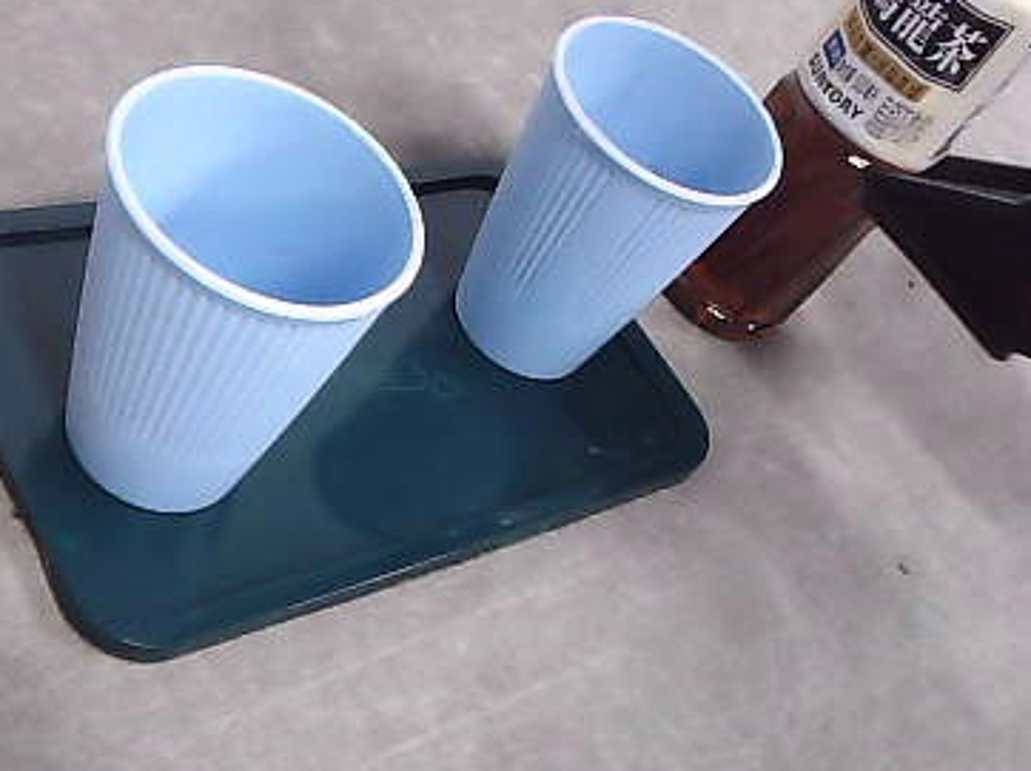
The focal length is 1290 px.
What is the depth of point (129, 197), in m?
0.300
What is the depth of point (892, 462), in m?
0.554
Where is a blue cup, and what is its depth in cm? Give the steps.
Position in the image: (605, 243)
Edges: (459, 306), (719, 62)
Size in pixels = √((719 − 459)² + (306 − 62)²) = 357 px
True size ≈ 12.2 cm
Distance = focal length × true size / size in pixels = 1290 × 12.2 / 357 = 44.1 cm
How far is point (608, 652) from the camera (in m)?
0.435
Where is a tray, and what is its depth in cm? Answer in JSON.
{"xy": [428, 456], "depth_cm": 44.6}
